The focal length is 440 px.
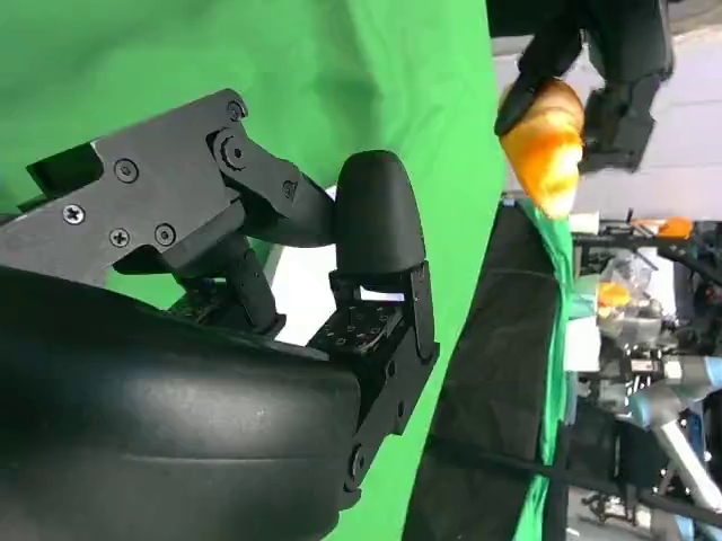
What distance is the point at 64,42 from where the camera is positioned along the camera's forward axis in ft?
0.530

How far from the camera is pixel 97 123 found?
173mm

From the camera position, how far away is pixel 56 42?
15.9 cm

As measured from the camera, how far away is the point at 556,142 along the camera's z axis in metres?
0.269

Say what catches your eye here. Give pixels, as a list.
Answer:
- far-off held bread (544, 148)

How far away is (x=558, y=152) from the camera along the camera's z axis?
26.9 centimetres
